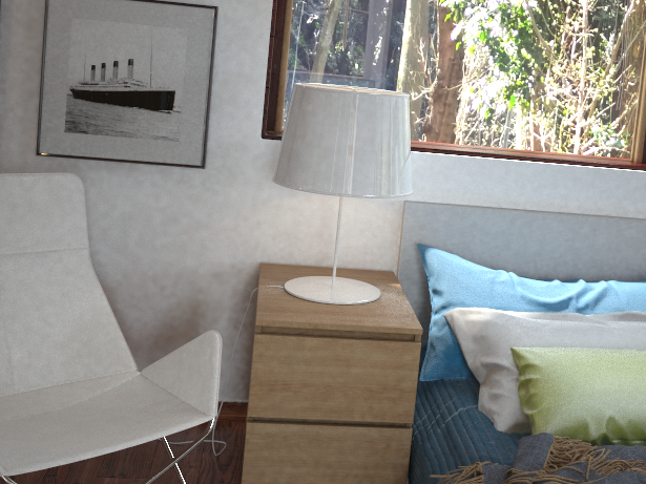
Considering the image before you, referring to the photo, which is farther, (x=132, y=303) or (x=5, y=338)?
(x=132, y=303)

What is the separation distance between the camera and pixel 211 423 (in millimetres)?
2230

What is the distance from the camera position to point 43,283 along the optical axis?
253 centimetres

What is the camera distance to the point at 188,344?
2.42 m

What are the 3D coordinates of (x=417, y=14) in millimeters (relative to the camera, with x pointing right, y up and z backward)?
(312, 757, -2977)

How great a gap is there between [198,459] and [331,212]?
829mm

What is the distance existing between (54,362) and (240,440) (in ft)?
2.23

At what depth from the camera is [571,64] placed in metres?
3.04

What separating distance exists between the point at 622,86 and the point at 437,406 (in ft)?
4.30

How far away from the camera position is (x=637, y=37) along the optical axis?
9.93 ft

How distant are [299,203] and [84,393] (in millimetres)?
881

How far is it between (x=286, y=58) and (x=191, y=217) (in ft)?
1.95

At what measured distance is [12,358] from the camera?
2438 millimetres

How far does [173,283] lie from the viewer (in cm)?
299

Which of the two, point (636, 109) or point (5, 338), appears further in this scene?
point (636, 109)

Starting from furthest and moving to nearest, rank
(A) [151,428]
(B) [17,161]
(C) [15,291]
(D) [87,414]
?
(B) [17,161]
(C) [15,291]
(D) [87,414]
(A) [151,428]

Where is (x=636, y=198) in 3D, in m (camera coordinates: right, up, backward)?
(1.05, 0.14, -3.01)

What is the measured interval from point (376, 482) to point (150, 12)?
1500mm

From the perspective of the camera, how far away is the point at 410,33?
2.99 metres

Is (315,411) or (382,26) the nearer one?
(315,411)

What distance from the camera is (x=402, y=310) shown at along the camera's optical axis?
8.38ft

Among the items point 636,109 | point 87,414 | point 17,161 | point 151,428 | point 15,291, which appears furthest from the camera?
point 636,109

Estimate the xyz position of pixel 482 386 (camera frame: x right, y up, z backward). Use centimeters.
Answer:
(43, -39, -252)
